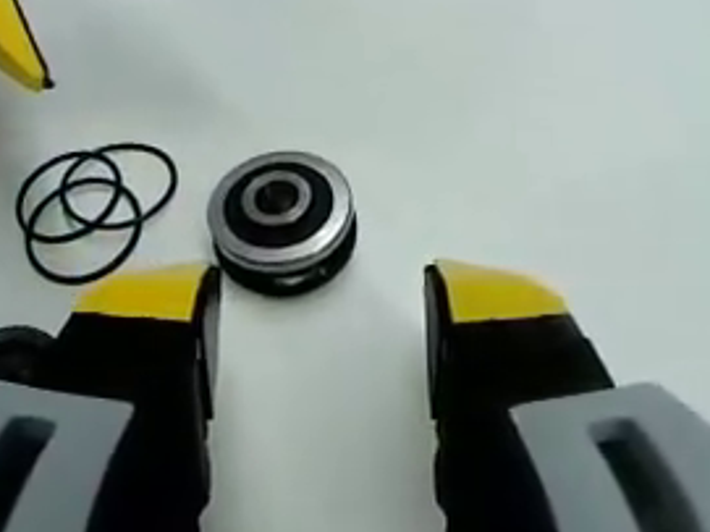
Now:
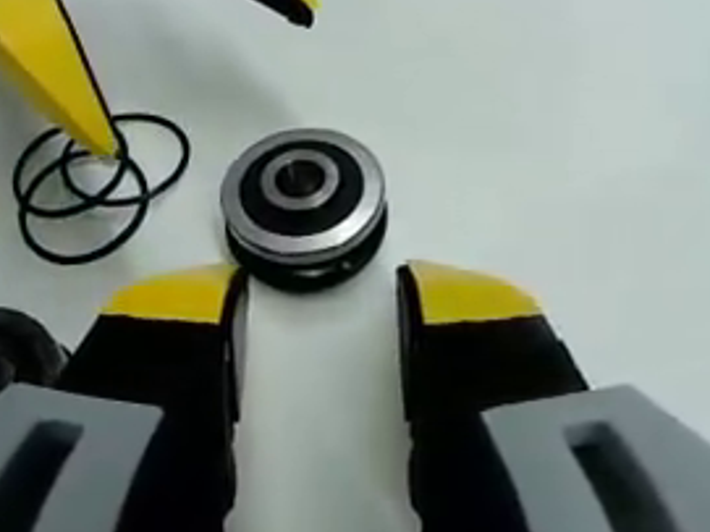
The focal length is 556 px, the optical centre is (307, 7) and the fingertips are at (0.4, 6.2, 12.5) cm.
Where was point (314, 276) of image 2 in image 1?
[293, 282]
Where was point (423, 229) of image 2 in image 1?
[391, 237]
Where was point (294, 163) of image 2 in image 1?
[271, 184]
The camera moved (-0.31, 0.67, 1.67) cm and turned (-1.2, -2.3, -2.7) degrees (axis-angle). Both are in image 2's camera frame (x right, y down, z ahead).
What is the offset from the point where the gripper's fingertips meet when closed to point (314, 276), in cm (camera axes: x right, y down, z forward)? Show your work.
Same point in image 1: (293, 282)
Lens distortion: too large to triangulate
Depth by eye ≈ 12.3 cm
Right of the camera ≈ 0.2 cm
Down from the camera ≈ 6.5 cm
From the fingertips = (right, down, depth) − fingertips = (0.2, 6.5, 12.3) − (0.4, 6.2, 12.5) = (-0.2, 0.3, -0.2) cm
Between the fingers? yes
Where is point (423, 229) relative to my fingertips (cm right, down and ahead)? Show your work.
Same point in image 1: (391, 237)
Lens distortion: too large to triangulate
Depth by eye ≈ 13.8 cm
Right of the camera ≈ 3.1 cm
Down from the camera ≈ 5.9 cm
From the fingertips = (right, down, depth) − fingertips = (3.1, 5.9, 13.8) − (0.4, 6.2, 12.5) = (2.7, -0.3, 1.3) cm
Between the fingers? maybe
